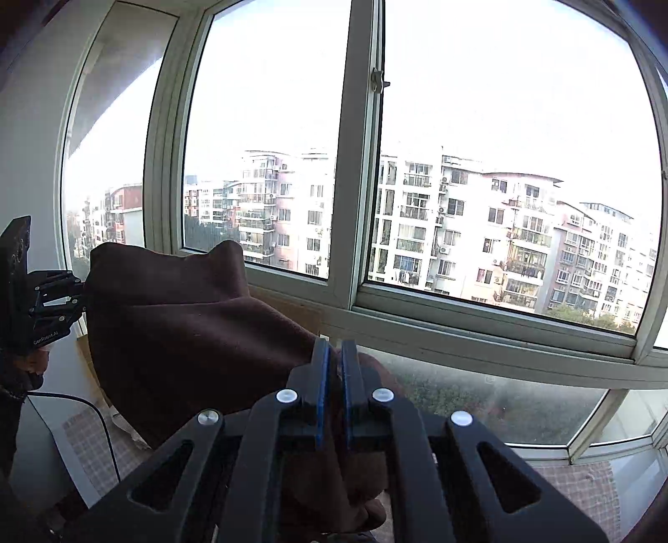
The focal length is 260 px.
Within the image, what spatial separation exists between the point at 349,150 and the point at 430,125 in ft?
0.62

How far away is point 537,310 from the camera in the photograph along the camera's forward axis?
47.6 cm

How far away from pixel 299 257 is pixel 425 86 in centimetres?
53.4

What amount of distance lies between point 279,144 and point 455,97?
45.6cm

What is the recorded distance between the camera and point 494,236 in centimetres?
47.9

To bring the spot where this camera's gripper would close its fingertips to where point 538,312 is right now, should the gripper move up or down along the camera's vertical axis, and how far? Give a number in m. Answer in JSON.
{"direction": "down", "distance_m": 0.045}

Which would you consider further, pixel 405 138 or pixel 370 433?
pixel 405 138

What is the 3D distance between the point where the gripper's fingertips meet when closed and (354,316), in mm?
466

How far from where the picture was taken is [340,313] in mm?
605

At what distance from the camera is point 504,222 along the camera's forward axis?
1.508 ft

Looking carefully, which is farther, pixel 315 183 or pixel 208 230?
pixel 208 230

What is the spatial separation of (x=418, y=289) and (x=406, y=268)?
5.7 cm

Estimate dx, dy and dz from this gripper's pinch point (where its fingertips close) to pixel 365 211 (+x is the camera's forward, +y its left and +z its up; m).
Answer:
(0.435, -0.067, 0.186)

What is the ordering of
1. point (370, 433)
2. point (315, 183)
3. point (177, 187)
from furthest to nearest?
point (177, 187) → point (315, 183) → point (370, 433)

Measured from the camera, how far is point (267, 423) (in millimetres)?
64

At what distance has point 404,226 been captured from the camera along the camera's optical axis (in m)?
0.56

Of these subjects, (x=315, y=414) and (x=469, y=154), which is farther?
(x=469, y=154)

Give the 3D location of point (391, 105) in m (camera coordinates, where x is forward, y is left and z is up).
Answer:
(0.477, -0.127, 0.391)

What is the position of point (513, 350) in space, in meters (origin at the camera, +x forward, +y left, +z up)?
(0.460, -0.399, -0.161)

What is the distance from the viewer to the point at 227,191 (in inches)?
28.69

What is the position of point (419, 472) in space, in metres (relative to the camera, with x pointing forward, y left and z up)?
(0.045, -0.020, -0.045)

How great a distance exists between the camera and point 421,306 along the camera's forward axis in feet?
1.86

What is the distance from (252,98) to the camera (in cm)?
60.3

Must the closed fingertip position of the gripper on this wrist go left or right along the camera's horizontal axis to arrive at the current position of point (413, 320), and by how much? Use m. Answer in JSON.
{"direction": "right", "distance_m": 0.178}

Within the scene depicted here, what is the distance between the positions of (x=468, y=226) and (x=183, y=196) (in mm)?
953

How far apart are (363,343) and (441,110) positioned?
57.1cm

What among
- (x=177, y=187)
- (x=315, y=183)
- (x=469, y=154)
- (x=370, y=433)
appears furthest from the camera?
(x=177, y=187)
